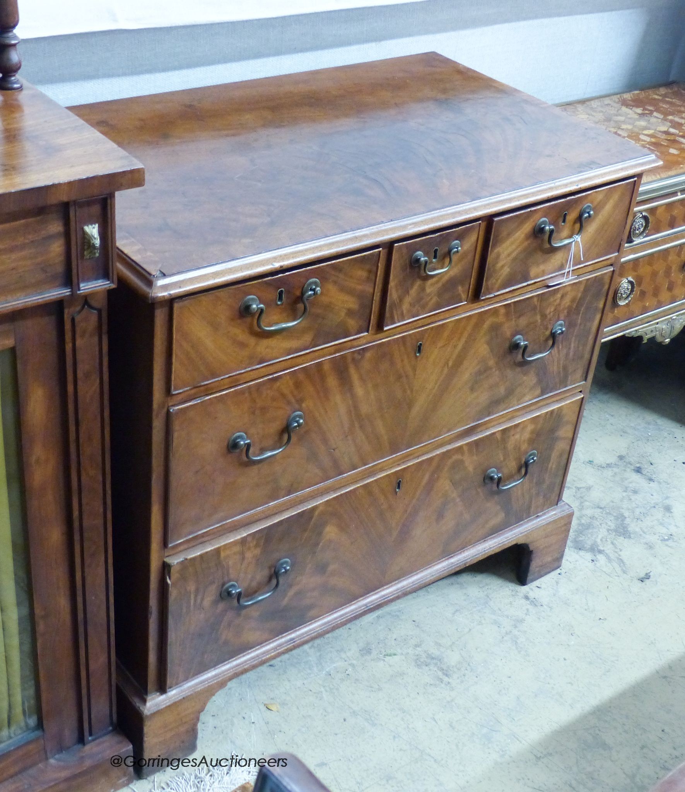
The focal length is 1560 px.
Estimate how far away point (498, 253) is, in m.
2.471
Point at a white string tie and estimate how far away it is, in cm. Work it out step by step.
Pixel: (572, 255)
Opposite edges: (566, 279), (579, 234)
Apparent size = √((579 - 566)² + (279 - 234)²) = 47 px
Real size ≈ 7.9 cm
Distance from the camera = focal length · real size / apparent size = 1560 · 7.9 / 47 = 262.2 cm
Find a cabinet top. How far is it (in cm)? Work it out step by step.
Pixel: (334, 163)
Opposite edges: (120, 199), (647, 151)
Apparent size = √((647 - 120)² + (199 - 151)²) = 529 px
Real size ≈ 83.0 cm
Distance from the camera = focal length · real size / apparent size = 1560 · 83.0 / 529 = 244.8 cm
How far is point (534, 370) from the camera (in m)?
2.705
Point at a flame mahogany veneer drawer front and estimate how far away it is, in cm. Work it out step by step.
Pixel: (373, 402)
Opposite edges: (170, 482), (601, 307)
Apparent size = √((601 - 170)² + (482 - 307)²) = 465 px
Real size ≈ 73.7 cm
Distance from the camera = focal length · real size / apparent size = 1560 · 73.7 / 465 = 247.3 cm
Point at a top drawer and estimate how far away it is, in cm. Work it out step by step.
Pixel: (260, 314)
Opposite edges: (173, 352), (374, 283)
Apparent size = √((374 - 173)² + (352 - 283)²) = 213 px
Real size ≈ 30.6 cm
Distance from the camera = focal length · real size / apparent size = 1560 · 30.6 / 213 = 224.1 cm
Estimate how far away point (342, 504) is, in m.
2.560
